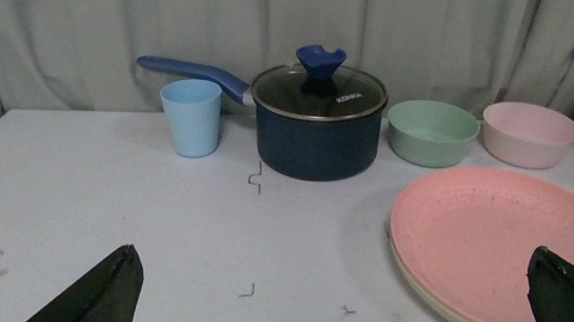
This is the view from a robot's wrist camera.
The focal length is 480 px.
Q1. Is the light blue cup more than 1 inch in width?
A1. Yep

Q2. Please tell me how long the light blue cup is.
A2. 4.0 inches

Q3. Camera distance of the green bowl?
A3. 23.7 inches

